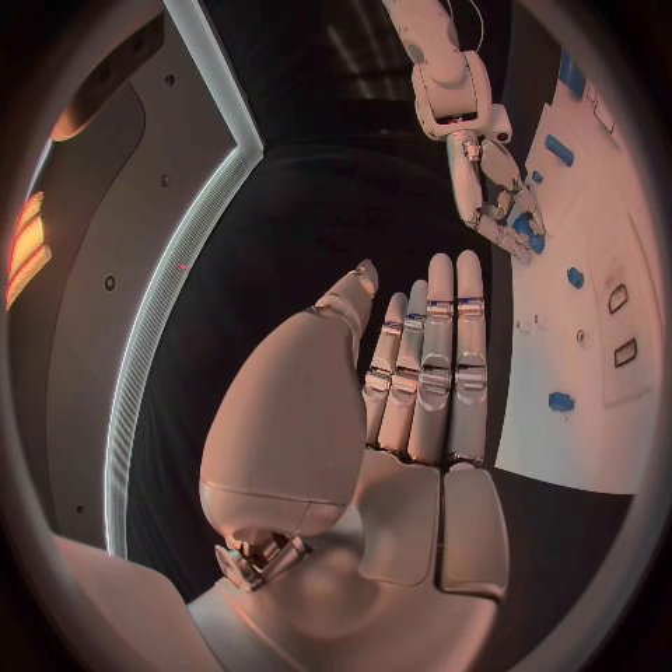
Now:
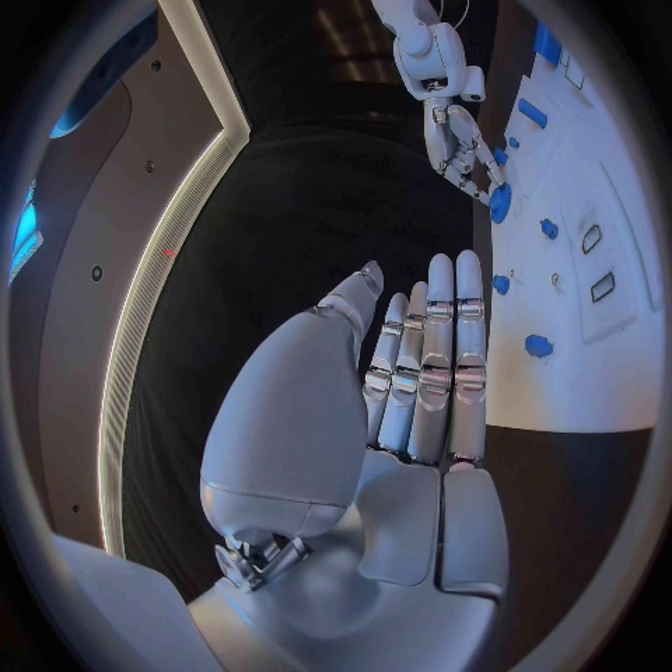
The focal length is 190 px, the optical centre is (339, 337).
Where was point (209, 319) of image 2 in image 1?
[220, 337]
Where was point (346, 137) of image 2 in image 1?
[359, 155]
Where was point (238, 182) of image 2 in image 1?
[251, 199]
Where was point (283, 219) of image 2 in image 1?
[296, 238]
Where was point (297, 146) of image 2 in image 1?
[310, 164]
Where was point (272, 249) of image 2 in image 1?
[284, 269]
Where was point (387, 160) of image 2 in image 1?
[400, 179]
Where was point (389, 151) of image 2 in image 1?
[402, 170]
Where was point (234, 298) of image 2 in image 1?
[246, 317]
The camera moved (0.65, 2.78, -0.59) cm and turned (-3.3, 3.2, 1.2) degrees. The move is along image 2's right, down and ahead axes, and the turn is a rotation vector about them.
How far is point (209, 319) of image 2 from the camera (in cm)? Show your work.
Same point in image 1: (220, 337)
Lens distortion: too large to triangulate
Estimated depth ≈ 66.3 cm
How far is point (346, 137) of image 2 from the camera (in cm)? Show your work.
Same point in image 1: (359, 155)
Lens distortion: small
Corrected for the turn = (359, 155) rotated by (3.3, -3.2, -1.2) degrees = (345, 133)
Parallax in y = 133 - 137 = -4 px, too small to triangulate
Estimated depth ≈ 83.4 cm
